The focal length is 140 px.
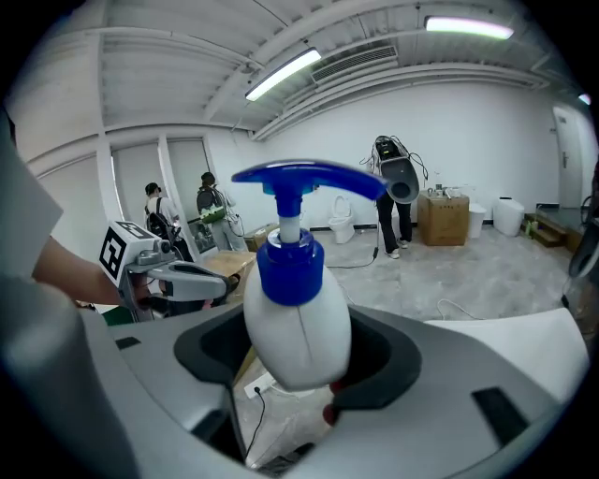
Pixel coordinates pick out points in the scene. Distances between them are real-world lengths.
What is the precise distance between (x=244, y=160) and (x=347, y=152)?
220.8 centimetres

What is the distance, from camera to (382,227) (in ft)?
5.483

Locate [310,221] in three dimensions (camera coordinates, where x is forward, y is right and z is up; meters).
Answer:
(3.444, 0.320, 0.356)

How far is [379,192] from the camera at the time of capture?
0.070 meters

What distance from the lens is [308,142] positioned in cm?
274.2

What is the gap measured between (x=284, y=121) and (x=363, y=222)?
2.691 metres

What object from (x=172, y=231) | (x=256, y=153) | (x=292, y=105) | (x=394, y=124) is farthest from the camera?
(x=256, y=153)

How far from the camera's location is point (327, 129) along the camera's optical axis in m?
2.438

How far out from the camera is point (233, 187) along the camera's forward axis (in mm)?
2732

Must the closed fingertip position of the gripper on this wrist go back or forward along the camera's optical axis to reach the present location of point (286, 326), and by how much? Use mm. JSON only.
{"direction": "back", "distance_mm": 35}

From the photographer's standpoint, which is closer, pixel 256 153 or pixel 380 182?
pixel 380 182

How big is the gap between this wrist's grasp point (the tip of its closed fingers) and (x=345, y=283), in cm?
152.5

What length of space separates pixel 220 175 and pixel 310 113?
7.356 feet

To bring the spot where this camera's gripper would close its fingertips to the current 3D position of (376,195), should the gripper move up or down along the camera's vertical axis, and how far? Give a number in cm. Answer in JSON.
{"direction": "up", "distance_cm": 7.5}

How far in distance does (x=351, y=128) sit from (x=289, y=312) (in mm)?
3139

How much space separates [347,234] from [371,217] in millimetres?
669

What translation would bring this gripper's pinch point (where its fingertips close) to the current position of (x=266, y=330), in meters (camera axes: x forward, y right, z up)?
(-0.034, -0.011, -0.003)

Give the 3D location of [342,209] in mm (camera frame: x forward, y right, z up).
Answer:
(2569, 845, 502)

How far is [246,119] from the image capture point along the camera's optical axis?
250.0 cm

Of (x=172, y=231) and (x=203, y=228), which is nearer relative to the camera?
(x=172, y=231)

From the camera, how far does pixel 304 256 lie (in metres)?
0.069

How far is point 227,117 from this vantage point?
7.236 ft

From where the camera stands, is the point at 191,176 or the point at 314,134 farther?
the point at 314,134

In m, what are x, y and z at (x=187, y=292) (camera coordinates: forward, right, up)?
(0.146, -0.139, -0.072)

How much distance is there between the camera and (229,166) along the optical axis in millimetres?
2589

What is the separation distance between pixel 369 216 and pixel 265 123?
3261mm

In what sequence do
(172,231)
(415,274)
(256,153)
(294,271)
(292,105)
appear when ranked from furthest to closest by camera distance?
(256,153), (292,105), (172,231), (415,274), (294,271)
